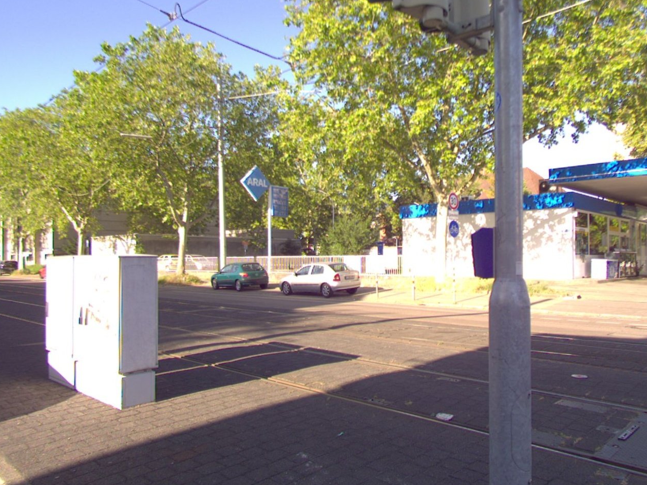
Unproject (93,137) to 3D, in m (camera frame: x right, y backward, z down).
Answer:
(-12.55, -29.68, -5.59)

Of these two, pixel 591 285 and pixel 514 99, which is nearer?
pixel 514 99

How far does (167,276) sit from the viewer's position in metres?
40.0

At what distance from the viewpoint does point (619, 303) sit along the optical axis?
15086mm

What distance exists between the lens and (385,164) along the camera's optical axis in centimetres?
2433

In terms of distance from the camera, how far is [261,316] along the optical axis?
40.6 ft

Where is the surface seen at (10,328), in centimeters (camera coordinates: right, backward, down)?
(-656, -1147, 177)

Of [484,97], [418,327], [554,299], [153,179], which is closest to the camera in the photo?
[484,97]

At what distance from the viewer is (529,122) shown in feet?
6.06

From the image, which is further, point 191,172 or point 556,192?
point 191,172

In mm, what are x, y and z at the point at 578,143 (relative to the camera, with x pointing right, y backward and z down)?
(10358, -19917, -3907)

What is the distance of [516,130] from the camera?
189cm

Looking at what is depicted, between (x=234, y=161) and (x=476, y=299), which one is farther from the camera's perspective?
(x=234, y=161)

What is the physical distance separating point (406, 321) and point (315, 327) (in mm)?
2103

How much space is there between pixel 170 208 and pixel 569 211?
2659cm

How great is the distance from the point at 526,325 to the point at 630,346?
339 centimetres

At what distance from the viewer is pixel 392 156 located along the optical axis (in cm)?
2362

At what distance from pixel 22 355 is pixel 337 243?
82.5ft

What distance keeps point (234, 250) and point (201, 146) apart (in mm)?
21662

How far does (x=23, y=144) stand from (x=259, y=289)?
23.4 metres

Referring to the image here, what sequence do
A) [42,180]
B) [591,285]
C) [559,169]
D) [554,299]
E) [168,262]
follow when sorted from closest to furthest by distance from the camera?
[554,299] < [591,285] < [559,169] < [168,262] < [42,180]

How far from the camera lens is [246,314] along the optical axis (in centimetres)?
1286

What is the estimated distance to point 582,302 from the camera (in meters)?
15.7
